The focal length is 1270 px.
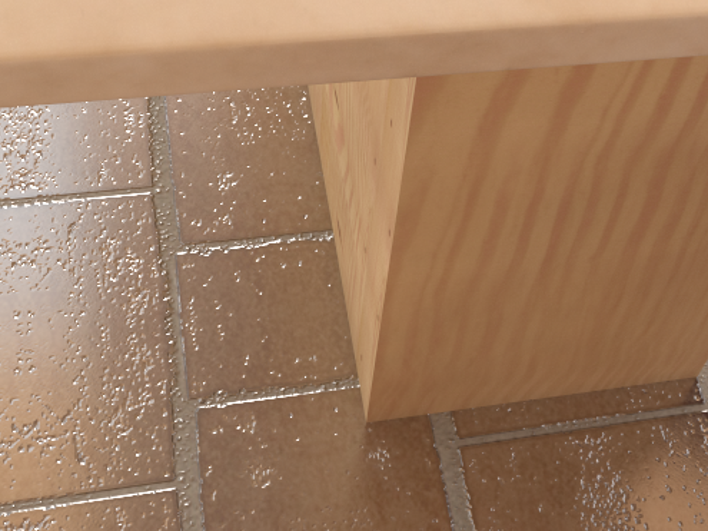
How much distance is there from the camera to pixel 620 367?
1927mm

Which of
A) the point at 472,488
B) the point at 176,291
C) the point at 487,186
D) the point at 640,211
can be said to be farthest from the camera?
the point at 176,291

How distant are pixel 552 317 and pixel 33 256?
2.76 ft

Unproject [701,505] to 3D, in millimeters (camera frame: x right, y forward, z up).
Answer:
(521, 1893, -361)

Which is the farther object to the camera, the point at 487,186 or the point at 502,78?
the point at 487,186

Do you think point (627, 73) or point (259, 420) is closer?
point (627, 73)

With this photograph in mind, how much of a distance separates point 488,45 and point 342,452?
1280mm

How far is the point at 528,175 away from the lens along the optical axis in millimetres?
1443

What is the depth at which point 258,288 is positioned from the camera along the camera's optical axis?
2.06 m

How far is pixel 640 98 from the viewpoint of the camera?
135cm

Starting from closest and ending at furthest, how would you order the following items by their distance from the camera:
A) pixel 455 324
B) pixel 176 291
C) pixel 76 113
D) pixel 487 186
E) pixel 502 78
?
1. pixel 502 78
2. pixel 487 186
3. pixel 455 324
4. pixel 176 291
5. pixel 76 113

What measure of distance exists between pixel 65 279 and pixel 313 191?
0.42 m

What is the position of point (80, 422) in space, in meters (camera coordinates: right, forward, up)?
(-0.39, 1.92, -0.23)

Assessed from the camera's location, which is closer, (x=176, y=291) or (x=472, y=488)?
(x=472, y=488)

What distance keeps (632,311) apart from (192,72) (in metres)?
1.20

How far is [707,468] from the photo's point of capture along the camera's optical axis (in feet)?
6.31

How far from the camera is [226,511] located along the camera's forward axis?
186 cm

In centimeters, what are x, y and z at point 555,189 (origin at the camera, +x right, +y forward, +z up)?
(24, 148, 9)

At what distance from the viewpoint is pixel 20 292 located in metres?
2.03

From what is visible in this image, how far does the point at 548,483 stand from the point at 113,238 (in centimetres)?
79

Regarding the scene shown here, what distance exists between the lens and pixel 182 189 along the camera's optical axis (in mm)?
2148

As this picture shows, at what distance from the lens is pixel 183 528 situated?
72.6 inches

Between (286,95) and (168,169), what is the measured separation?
26 cm
